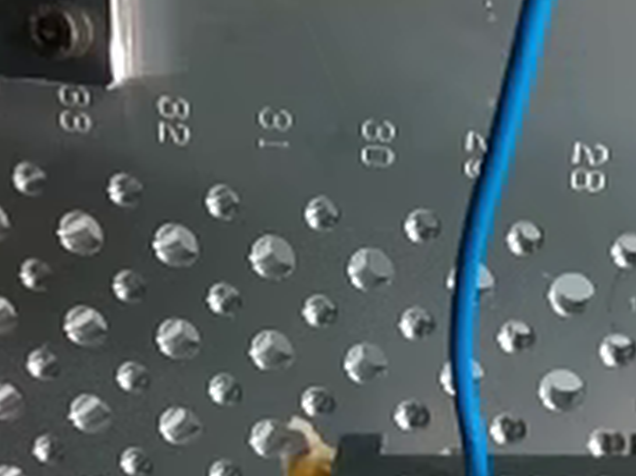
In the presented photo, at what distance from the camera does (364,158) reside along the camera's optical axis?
0.675 feet

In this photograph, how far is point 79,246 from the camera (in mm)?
229

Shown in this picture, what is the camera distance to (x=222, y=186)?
0.709ft

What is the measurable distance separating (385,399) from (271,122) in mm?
59

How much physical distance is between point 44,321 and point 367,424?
0.234ft

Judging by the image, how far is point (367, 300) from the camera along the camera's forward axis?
213 millimetres

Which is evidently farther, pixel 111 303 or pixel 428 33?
pixel 111 303

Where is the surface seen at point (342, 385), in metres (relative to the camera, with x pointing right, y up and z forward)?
(0.005, -0.030, 0.219)

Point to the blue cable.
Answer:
[474,257]

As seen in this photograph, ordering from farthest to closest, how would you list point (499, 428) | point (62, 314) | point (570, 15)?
point (62, 314)
point (499, 428)
point (570, 15)

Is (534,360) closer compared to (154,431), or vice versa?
(534,360)

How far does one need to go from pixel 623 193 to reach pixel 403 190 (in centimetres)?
4.2

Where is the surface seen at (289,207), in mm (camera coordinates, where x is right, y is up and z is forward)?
(-5, 6, 213)

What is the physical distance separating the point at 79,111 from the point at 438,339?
82mm

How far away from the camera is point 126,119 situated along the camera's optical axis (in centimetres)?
21.9

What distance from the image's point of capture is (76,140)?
8.78 inches

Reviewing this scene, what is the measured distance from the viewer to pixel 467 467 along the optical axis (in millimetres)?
113

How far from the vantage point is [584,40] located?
0.188m
